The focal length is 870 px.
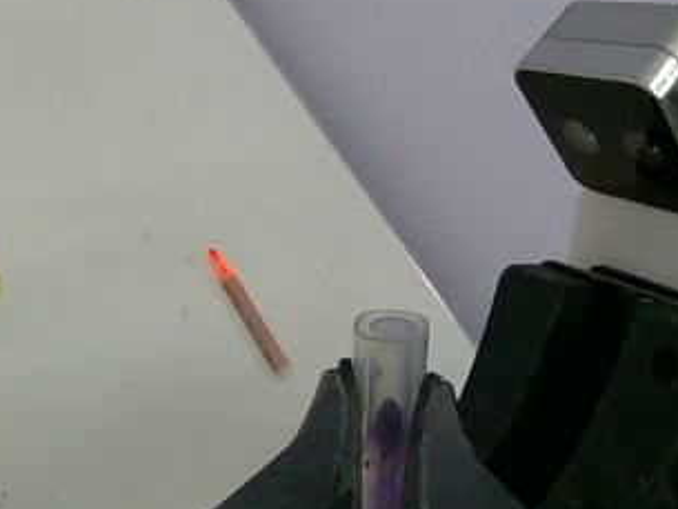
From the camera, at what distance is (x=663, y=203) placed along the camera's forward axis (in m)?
0.19

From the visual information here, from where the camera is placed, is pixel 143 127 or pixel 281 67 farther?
pixel 281 67

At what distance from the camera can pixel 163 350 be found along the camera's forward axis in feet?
1.83

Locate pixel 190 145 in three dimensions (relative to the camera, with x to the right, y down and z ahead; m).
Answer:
(-0.115, -0.085, 0.706)

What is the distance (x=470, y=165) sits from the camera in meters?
0.85

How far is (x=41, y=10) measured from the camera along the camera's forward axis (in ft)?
2.22

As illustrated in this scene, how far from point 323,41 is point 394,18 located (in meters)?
0.09

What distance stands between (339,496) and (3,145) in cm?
52.9

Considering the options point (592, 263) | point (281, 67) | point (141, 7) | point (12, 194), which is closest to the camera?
point (592, 263)

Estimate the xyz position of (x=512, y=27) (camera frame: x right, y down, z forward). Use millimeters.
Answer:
(163, -212, 809)

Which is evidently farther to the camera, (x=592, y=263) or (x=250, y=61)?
(x=250, y=61)

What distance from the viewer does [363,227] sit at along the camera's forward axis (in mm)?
814

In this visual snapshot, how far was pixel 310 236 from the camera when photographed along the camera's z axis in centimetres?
74.3

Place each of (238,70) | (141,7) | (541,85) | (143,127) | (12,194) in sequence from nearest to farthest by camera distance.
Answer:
(541,85), (12,194), (143,127), (141,7), (238,70)

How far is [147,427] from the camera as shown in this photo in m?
0.51

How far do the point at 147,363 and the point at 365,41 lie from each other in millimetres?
469

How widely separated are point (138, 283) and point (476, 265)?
15.52 inches

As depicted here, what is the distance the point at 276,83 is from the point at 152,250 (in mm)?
308

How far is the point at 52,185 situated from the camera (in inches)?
22.78

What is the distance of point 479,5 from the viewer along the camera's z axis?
2.697 feet

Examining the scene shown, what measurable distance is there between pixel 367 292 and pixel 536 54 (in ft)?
1.89

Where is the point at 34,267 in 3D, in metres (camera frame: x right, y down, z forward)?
(-0.176, 0.008, 0.529)

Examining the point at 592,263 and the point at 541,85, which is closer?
the point at 541,85
